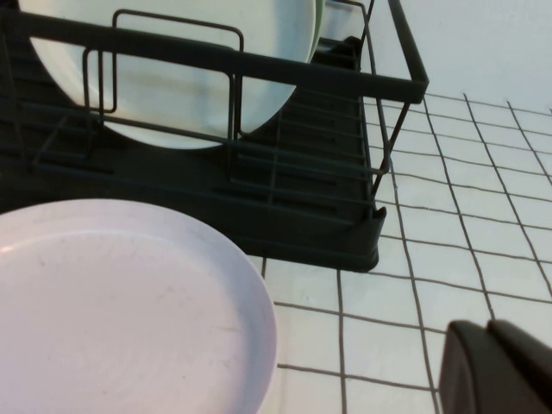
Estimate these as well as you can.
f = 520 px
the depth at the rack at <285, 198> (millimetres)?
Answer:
356 millimetres
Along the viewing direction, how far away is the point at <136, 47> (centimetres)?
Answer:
26.4 centimetres
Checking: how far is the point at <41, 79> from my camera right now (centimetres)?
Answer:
41.3 centimetres
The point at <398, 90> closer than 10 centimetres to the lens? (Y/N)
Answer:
N
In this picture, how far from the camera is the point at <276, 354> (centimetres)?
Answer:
25.9 centimetres
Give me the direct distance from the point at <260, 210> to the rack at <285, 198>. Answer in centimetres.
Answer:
3.0 centimetres
